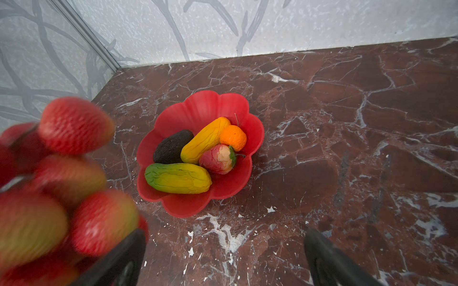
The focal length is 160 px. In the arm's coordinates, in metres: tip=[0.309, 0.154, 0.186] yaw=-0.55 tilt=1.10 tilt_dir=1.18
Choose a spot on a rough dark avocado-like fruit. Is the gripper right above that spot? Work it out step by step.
Rough dark avocado-like fruit: pixel (167, 152)
Going straight down, the gripper lands at: (257, 252)
Gap right in the picture ≈ -0.148 m
Gap up in the picture ≈ 0.158 m
Picture right, in the arm's axes = (cos(yaw), sin(yaw)) = (cos(-0.55), sin(-0.55)) = (0.853, -0.523)
Picture up, in the arm's axes = (-sin(yaw), cos(yaw)) = (0.523, 0.853)
Move = gap right * picture right + gap up * picture up = -0.148 * (0.853, -0.523) + 0.158 * (0.523, 0.853) = (-0.044, 0.212) m
New position = tip + move = (0.309, 0.154) + (-0.044, 0.212) = (0.265, 0.366) m
Length of the move = sqrt((-0.044)^2 + 0.212^2) = 0.217 m
Lined up (within 0.02 m)? 0.217 >= 0.02, so no
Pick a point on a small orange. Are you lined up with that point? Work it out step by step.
Small orange: pixel (232, 137)
Going straight down, the gripper lands at: (257, 252)
Gap right in the picture ≈ -0.017 m
Gap up in the picture ≈ 0.161 m
Picture right, in the arm's axes = (cos(yaw), sin(yaw)) = (cos(-0.55), sin(-0.55)) = (0.853, -0.523)
Picture up, in the arm's axes = (-sin(yaw), cos(yaw)) = (0.523, 0.853)
Move = gap right * picture right + gap up * picture up = -0.017 * (0.853, -0.523) + 0.161 * (0.523, 0.853) = (0.070, 0.146) m
New position = tip + move = (0.309, 0.154) + (0.070, 0.146) = (0.379, 0.300) m
Length of the move = sqrt(0.070^2 + 0.146^2) = 0.162 m
Lined up (within 0.02 m)? 0.162 >= 0.02, so no
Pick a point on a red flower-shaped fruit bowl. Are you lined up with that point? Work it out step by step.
Red flower-shaped fruit bowl: pixel (207, 105)
Going straight down, the gripper lands at: (257, 252)
Gap right in the picture ≈ -0.075 m
Gap up in the picture ≈ 0.270 m
Picture right, in the arm's axes = (cos(yaw), sin(yaw)) = (cos(-0.55), sin(-0.55)) = (0.853, -0.523)
Picture up, in the arm's axes = (-sin(yaw), cos(yaw)) = (0.523, 0.853)
Move = gap right * picture right + gap up * picture up = -0.075 * (0.853, -0.523) + 0.270 * (0.523, 0.853) = (0.077, 0.270) m
New position = tip + move = (0.309, 0.154) + (0.077, 0.270) = (0.386, 0.424) m
Length of the move = sqrt(0.077^2 + 0.270^2) = 0.281 m
Lined up (within 0.02 m)? 0.281 >= 0.02, so no
